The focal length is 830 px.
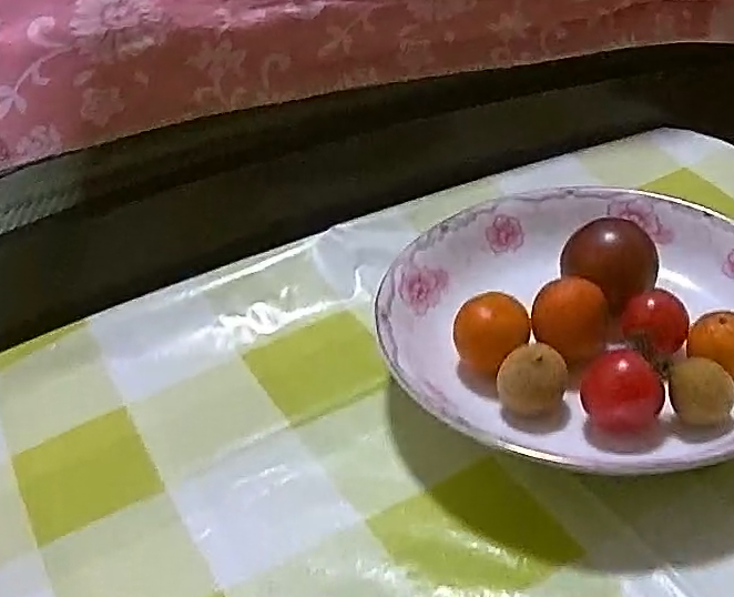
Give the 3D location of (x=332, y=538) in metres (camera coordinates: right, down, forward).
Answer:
(-0.013, 0.082, 0.276)

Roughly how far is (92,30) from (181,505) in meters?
0.22

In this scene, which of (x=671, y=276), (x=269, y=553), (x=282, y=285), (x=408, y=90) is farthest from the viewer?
(x=408, y=90)

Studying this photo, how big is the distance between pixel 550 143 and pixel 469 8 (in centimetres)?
9.3

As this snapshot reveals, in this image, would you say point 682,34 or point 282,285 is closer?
point 282,285

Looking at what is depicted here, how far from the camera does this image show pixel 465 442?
12.10 inches

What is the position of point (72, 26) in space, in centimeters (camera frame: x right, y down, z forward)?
(-13.8, -13.4, 36.0)

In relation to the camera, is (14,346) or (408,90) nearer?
(14,346)

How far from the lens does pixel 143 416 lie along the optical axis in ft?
1.10

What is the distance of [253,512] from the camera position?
288 millimetres

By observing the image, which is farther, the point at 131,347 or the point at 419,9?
the point at 419,9

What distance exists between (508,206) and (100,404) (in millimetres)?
205

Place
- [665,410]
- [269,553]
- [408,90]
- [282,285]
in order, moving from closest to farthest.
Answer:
[269,553]
[665,410]
[282,285]
[408,90]

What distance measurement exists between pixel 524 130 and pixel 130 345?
24.1 cm

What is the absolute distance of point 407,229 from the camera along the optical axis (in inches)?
16.42

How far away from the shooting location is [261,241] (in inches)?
16.61

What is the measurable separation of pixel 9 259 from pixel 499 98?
269mm

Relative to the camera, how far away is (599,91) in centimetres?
46.0

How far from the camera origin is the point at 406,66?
0.42 metres

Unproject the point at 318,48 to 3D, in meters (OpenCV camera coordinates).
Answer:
(-0.025, -0.126, 0.399)

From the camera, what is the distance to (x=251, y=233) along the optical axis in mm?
418

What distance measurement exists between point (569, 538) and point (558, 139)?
268mm

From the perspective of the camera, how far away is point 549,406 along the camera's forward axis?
0.972 feet
